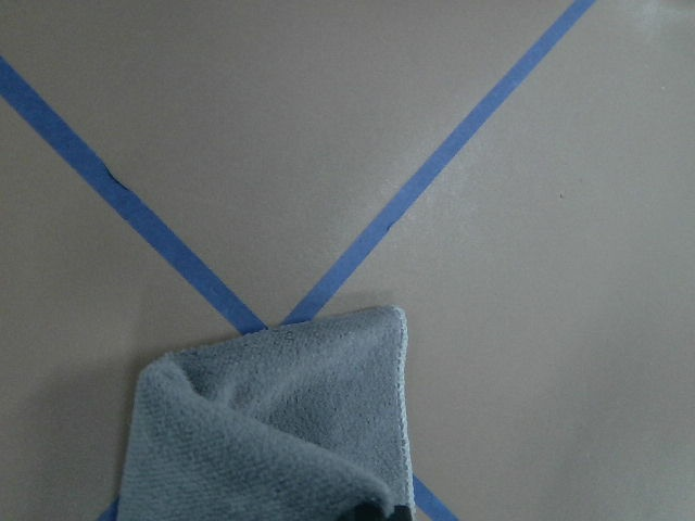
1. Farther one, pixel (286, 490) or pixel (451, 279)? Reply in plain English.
Pixel (451, 279) is further away.
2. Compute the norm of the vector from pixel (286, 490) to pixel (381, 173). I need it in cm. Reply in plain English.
It comes to 15 cm.
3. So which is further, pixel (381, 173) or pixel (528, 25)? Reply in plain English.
Pixel (528, 25), it's more distant.
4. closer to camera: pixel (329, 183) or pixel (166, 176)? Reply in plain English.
Should be pixel (166, 176).
